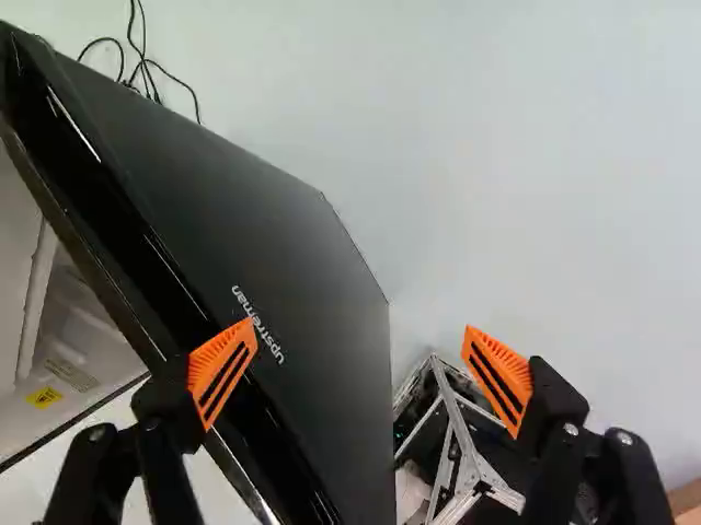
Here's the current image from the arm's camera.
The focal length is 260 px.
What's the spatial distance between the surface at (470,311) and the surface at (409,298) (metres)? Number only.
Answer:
0.220
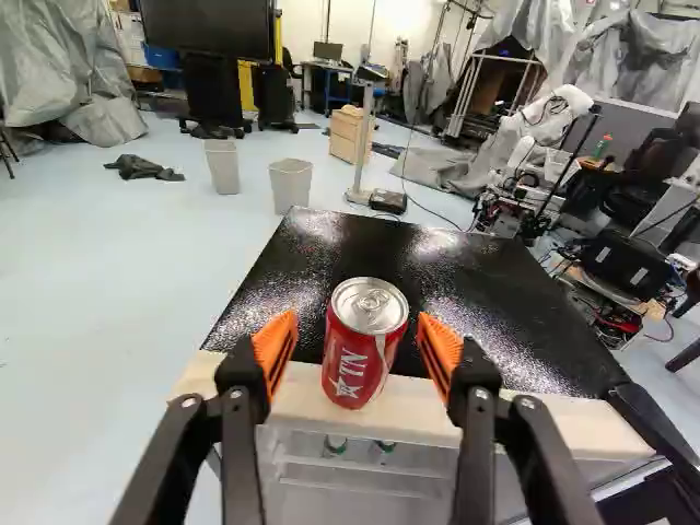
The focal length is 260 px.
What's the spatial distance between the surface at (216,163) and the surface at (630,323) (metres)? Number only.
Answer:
2.869
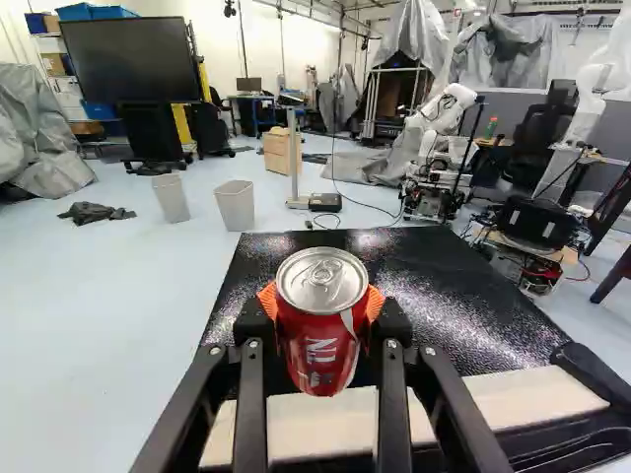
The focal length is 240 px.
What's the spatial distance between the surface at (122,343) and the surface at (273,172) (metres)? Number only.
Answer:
3.002
